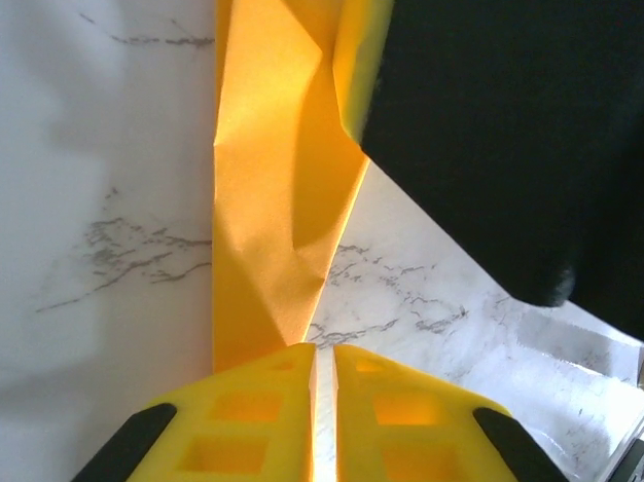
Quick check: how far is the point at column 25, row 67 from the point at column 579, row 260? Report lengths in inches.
3.1in
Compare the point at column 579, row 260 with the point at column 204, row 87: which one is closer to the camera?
The point at column 579, row 260
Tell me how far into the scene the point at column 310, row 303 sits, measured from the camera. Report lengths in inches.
3.9in
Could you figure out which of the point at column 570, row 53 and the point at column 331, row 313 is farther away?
The point at column 331, row 313
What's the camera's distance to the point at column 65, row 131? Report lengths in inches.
2.5in
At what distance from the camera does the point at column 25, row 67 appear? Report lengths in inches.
2.3in
